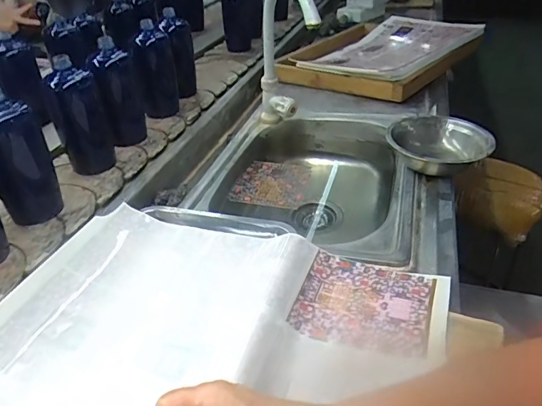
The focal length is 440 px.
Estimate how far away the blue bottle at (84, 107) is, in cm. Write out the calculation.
Opposite edges: (58, 54), (97, 174)
Physical span: about 21.3 cm
Apparent span = sqrt((97 - 58)^2 + (174 - 54)^2) = 126 px
Distance = focal length * physical span / apparent span = 440 * 21.3 / 126 = 74.4 cm
